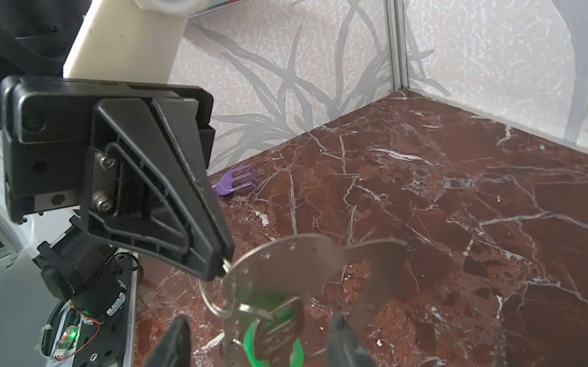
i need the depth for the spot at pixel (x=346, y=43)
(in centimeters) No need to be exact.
80 centimeters
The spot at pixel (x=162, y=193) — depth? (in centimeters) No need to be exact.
12 centimeters
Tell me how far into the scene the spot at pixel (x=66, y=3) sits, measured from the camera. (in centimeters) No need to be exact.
16 centimeters
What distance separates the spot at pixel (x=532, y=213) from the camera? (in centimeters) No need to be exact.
47 centimeters
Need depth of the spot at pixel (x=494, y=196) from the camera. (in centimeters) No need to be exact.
51 centimeters
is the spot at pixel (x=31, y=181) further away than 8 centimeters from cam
yes
